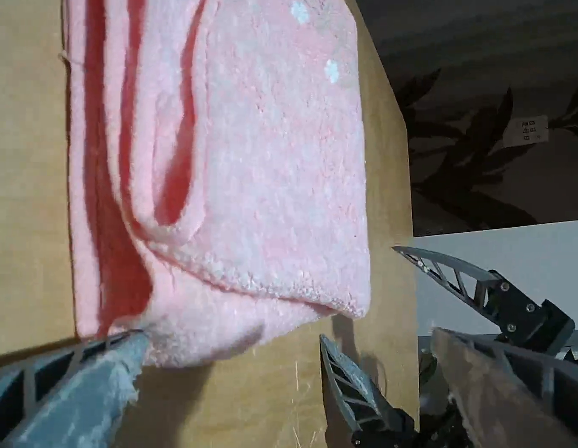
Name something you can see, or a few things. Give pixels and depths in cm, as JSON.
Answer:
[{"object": "pink towel", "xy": [260, 131], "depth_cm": 16.4}]

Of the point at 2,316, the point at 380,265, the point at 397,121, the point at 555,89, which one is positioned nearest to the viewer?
the point at 2,316

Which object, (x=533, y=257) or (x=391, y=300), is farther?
(x=533, y=257)

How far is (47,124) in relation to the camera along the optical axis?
11.1cm

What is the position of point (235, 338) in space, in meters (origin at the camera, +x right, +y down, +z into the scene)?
(-0.020, 0.042, 0.152)

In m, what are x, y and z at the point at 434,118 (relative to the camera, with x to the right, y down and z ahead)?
(0.438, -0.320, 1.217)

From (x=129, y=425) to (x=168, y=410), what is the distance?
0.018 meters

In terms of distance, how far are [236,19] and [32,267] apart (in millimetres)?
121

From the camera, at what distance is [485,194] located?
1202 mm

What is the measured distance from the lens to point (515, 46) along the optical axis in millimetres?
1140

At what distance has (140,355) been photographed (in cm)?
10.7

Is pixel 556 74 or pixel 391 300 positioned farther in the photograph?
pixel 556 74

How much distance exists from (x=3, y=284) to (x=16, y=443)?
4.9 cm

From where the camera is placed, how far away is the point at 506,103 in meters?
1.073

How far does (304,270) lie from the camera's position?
0.175m

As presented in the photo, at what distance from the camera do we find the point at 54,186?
112 millimetres

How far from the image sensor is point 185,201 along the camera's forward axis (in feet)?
0.402

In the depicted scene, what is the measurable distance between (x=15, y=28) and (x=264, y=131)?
0.303 ft
